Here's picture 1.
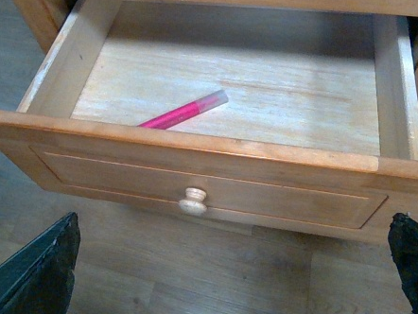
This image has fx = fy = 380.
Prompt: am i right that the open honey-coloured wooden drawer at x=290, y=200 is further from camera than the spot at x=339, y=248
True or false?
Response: false

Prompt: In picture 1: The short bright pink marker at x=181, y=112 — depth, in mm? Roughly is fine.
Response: 404 mm

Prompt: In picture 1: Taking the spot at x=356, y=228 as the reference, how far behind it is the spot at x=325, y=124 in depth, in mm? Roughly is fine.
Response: 57 mm

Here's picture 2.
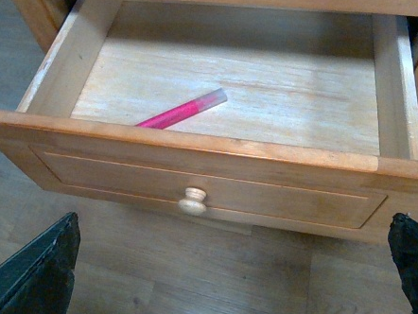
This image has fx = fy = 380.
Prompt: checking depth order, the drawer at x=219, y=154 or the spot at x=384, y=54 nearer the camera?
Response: the drawer at x=219, y=154

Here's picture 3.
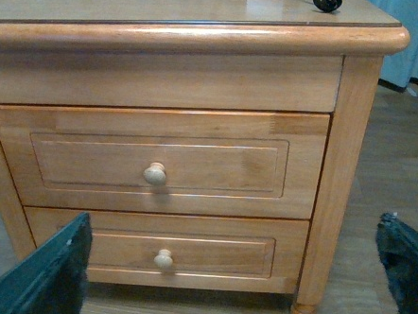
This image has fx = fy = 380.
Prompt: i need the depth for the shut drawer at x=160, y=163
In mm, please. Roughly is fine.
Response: 436 mm

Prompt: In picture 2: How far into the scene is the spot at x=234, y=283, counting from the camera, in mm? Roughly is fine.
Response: 615 mm

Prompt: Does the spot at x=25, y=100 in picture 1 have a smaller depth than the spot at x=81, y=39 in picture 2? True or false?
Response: true

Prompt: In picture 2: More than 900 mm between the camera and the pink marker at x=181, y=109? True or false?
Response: false

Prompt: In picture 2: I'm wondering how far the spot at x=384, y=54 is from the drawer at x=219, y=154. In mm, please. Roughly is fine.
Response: 241 mm

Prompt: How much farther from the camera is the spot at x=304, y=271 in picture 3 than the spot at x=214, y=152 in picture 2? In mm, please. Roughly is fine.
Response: 265 mm

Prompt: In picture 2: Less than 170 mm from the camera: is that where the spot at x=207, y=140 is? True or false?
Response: false

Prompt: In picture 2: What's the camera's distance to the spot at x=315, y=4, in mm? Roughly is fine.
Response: 318 mm

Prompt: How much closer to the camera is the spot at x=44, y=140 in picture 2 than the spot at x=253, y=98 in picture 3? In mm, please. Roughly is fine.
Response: 82 mm

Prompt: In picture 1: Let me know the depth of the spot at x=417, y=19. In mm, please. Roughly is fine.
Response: 346 mm

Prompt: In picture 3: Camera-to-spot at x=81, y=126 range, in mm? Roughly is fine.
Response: 414 mm

